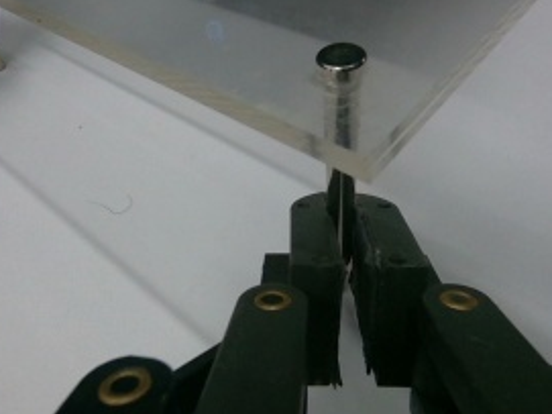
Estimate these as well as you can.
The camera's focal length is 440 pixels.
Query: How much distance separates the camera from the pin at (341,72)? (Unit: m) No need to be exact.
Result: Roughly 0.09m from the viewpoint.
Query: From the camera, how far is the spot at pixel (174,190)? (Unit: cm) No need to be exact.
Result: Roughly 16cm.
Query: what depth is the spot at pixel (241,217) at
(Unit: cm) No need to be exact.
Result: Approximately 14cm.
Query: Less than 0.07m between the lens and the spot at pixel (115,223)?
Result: no
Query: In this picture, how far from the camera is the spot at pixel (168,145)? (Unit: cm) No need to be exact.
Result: Roughly 17cm.
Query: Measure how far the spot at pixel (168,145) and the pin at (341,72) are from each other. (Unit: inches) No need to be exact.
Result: 4in
